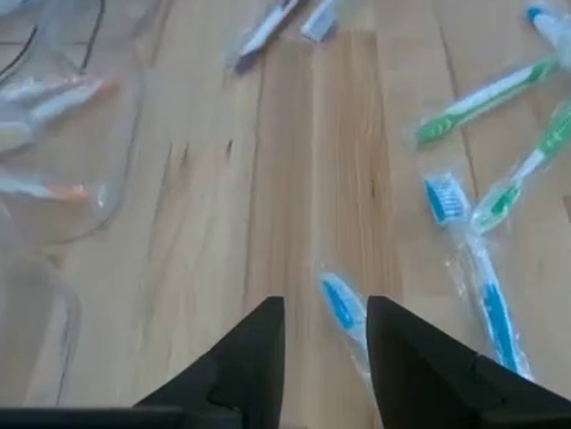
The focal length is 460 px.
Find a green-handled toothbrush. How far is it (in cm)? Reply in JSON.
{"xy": [504, 90], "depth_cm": 26.5}
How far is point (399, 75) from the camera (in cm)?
29.2
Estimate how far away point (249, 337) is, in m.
0.08
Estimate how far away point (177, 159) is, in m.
0.27
